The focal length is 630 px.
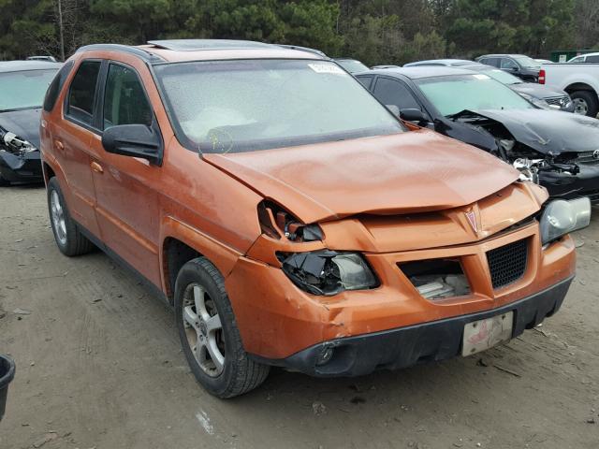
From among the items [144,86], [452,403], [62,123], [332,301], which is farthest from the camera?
[62,123]

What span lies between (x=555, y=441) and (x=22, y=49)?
35.1 metres

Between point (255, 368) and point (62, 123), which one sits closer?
point (255, 368)

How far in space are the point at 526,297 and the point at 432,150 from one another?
40.6 inches

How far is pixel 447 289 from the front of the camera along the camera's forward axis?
286cm

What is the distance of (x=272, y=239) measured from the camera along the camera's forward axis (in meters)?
2.71

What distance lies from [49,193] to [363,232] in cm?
402

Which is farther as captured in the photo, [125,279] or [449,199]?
[125,279]

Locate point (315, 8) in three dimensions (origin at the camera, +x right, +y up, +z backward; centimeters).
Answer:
(91, 1198, -3509)

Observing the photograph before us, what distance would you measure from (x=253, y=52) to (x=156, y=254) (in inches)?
60.3

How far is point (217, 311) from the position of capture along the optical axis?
3.02 m

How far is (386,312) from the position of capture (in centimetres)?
264

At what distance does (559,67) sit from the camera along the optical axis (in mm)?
15625

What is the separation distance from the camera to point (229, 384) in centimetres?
310

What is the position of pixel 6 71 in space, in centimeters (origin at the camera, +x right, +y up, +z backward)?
(-459, 239, -988)

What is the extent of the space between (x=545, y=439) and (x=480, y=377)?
0.57m

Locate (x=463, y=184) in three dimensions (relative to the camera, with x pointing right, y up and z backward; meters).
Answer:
(0.80, 0.19, -3.06)

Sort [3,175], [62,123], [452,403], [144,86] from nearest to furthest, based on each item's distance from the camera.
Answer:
1. [452,403]
2. [144,86]
3. [62,123]
4. [3,175]

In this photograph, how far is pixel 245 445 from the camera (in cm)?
294

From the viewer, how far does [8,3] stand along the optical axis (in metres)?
32.1

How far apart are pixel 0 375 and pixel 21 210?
5689mm

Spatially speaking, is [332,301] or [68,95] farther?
[68,95]

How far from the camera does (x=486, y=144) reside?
633 centimetres
